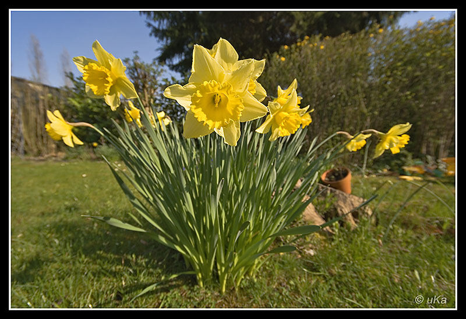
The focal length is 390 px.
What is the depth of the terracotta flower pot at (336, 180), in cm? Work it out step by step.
Endpoints: (320, 180), (351, 180)
True size ≈ 8.1 cm
Size in pixels = 351 − 320 = 31 px
Depth = focal length × true size / size in pixels = 390 × 8.1 / 31 = 101.9 cm
